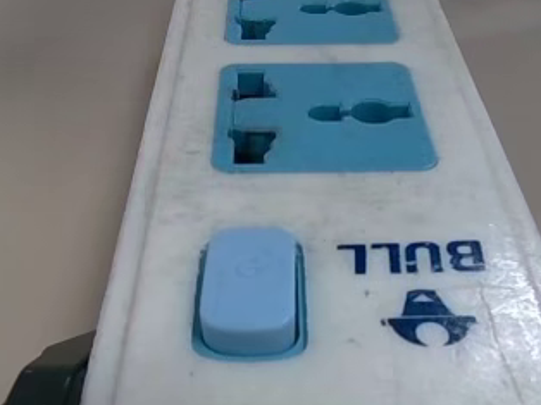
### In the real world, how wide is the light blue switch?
Looks like 1.1 centimeters.

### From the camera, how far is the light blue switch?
I'd estimate 7.9 centimeters.

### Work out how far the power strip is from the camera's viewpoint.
I'd say 7.4 centimeters.

